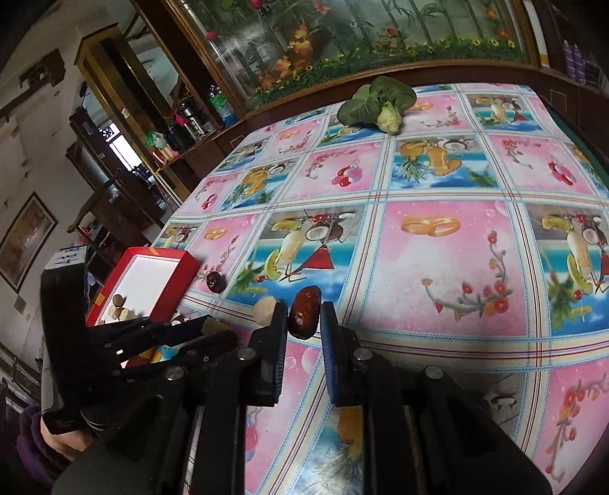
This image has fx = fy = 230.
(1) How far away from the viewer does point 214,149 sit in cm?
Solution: 141.1 centimetres
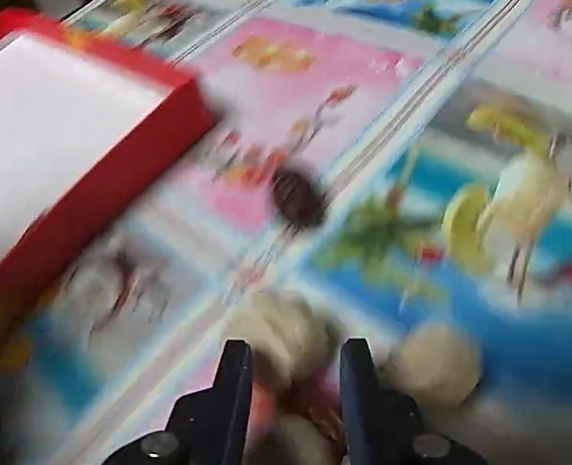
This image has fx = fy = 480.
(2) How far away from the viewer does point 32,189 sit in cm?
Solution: 21.7 centimetres
